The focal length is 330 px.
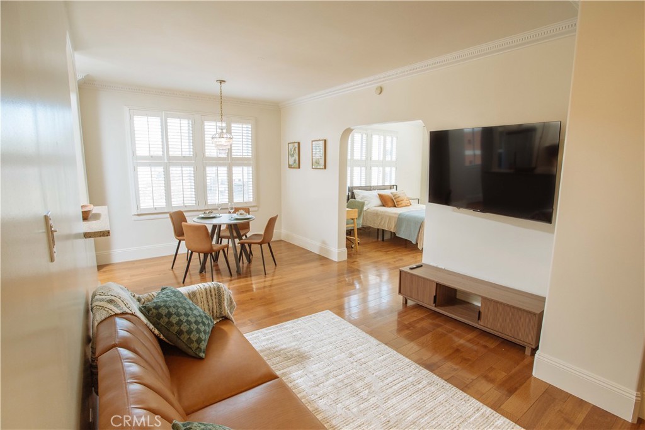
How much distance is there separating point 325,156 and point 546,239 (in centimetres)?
328

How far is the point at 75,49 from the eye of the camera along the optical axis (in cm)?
329

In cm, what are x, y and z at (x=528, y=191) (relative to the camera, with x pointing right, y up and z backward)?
(170, 19, -274)

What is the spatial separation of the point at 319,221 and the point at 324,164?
98 cm

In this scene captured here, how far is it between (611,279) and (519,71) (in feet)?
6.07

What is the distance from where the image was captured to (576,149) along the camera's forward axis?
6.95ft

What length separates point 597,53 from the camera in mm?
1975

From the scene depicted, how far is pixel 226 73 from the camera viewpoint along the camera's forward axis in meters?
4.10

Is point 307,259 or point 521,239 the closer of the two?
point 521,239

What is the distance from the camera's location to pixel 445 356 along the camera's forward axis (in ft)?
8.91

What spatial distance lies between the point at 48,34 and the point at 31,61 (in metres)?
0.62

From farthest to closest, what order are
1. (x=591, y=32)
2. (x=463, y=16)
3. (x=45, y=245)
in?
1. (x=463, y=16)
2. (x=591, y=32)
3. (x=45, y=245)

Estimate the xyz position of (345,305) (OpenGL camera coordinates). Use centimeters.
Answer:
(26, -101, -370)

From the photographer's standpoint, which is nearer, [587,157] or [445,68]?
[587,157]

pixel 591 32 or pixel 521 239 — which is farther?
pixel 521 239

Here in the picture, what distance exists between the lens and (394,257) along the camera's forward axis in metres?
5.62

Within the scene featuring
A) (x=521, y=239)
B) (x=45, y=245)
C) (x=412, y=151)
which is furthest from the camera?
(x=412, y=151)

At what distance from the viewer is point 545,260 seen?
112 inches

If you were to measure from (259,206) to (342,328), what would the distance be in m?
3.75

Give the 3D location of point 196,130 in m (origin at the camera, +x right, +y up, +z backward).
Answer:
(-2.11, 1.42, -5.54)

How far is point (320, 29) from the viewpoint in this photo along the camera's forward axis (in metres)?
2.73

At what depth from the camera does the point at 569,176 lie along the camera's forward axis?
216 cm

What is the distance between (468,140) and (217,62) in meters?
2.76
